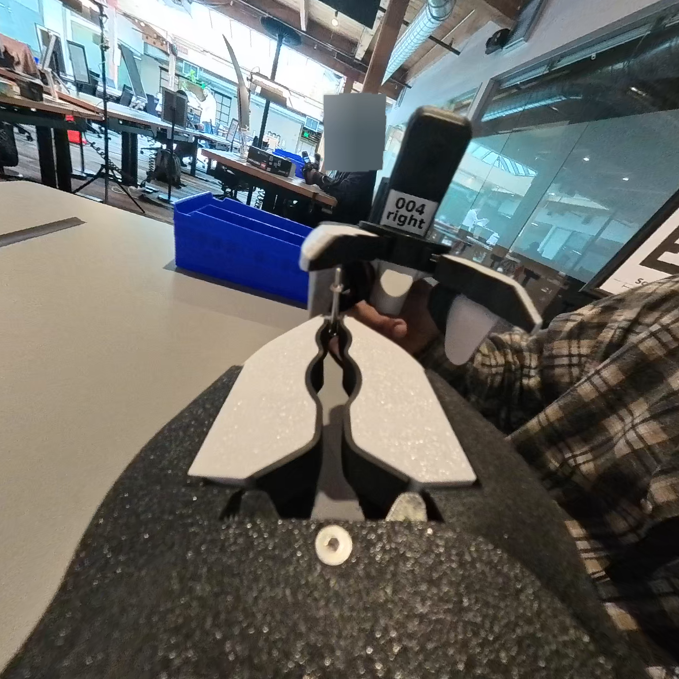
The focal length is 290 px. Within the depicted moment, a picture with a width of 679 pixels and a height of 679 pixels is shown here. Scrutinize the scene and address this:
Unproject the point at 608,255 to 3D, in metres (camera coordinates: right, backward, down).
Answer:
(1.638, -1.824, -0.511)

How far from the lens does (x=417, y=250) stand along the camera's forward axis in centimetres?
20.9

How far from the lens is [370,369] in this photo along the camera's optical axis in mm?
95

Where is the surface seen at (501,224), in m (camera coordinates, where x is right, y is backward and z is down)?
(1.513, -2.795, -1.073)

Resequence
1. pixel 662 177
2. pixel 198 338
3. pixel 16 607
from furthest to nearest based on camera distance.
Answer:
pixel 662 177
pixel 198 338
pixel 16 607

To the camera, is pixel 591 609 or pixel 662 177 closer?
pixel 591 609

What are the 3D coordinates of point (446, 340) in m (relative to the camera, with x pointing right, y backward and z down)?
(0.070, -0.197, 0.001)

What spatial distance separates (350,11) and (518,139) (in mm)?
2249

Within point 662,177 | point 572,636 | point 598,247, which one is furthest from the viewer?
point 598,247

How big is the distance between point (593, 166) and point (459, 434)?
9.326 feet

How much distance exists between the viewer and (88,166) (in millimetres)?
3587

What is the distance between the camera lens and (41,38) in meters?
2.38

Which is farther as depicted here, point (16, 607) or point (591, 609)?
point (16, 607)

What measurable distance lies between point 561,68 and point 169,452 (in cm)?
387.5

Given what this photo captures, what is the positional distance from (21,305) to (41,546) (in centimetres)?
26.8

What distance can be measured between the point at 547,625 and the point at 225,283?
548 millimetres

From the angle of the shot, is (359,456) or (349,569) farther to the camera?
(359,456)

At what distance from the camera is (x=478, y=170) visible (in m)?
3.33

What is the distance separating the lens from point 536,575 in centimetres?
5.0

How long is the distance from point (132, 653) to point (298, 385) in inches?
2.31

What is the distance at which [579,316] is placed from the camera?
366 millimetres

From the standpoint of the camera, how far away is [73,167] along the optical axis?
3290 millimetres

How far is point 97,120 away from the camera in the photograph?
2300 mm
